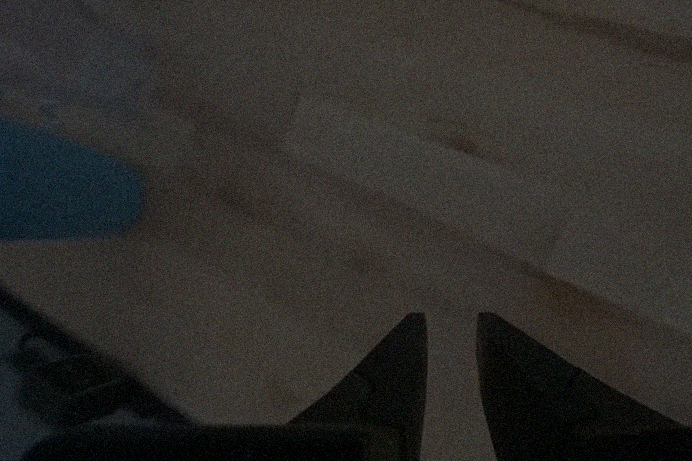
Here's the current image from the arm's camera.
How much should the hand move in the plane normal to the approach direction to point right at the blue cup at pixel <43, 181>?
Left 23.4 cm, then up 0.2 cm
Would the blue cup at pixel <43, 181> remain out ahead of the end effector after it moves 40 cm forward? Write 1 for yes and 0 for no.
0
